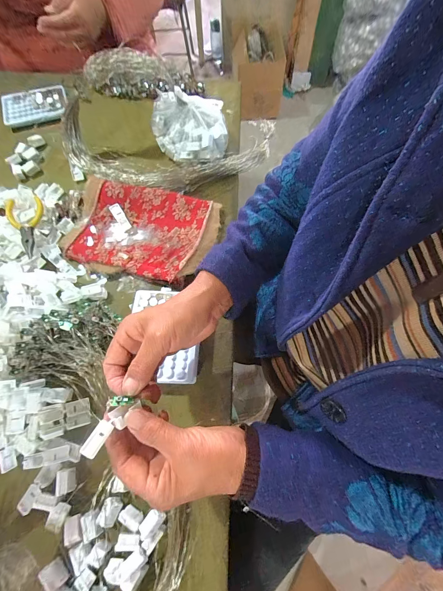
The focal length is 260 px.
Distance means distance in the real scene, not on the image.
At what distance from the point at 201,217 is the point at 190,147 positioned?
145 mm

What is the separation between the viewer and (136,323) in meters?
0.26

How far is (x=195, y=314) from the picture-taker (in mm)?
254

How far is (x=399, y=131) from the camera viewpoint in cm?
16.5

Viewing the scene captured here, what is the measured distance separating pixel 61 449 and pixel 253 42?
191.9cm

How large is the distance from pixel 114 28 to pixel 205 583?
1064 mm

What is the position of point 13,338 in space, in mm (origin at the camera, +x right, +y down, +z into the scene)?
(-284, 60, 382)

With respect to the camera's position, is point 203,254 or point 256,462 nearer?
point 256,462

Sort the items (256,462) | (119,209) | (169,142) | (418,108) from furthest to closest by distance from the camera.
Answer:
(169,142) → (119,209) → (256,462) → (418,108)

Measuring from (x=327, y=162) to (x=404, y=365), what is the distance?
6.66 inches

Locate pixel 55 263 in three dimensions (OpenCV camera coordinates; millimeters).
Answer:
(-276, -54, 464)

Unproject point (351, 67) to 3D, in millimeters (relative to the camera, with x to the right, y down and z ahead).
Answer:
(714, -1235, 1359)

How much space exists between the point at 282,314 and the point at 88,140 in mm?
552

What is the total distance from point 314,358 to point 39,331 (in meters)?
0.35

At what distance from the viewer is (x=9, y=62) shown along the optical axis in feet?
2.36

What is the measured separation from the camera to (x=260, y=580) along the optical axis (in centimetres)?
33.0

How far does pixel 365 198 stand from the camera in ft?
0.62

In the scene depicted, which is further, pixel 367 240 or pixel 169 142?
pixel 169 142

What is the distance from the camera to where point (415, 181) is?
0.14 meters

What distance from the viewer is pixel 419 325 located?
18.4 centimetres

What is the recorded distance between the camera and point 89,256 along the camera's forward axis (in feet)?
1.45

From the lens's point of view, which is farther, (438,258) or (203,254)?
(203,254)

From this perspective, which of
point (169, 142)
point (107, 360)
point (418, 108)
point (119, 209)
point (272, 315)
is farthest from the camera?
point (169, 142)
